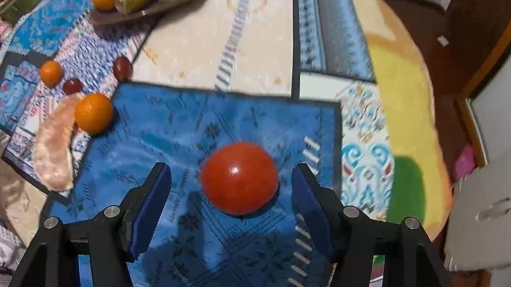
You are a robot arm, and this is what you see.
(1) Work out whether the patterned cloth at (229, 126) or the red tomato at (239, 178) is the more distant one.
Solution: patterned cloth
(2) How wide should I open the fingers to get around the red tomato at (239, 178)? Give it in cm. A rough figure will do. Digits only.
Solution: 5
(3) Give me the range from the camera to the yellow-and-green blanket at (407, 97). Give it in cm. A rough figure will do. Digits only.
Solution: 19
